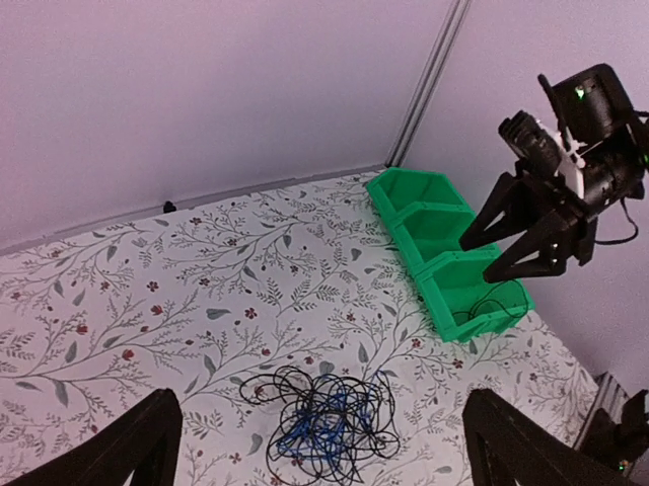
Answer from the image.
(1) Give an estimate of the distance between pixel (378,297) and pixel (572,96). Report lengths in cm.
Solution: 39.1 cm
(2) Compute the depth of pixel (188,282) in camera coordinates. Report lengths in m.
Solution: 0.457 m
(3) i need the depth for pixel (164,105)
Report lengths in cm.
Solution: 44.5 cm
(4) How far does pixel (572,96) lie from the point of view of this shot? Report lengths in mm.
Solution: 236 mm
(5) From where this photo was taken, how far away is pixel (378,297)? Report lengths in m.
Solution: 0.530 m
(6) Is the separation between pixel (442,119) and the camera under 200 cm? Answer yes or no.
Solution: yes
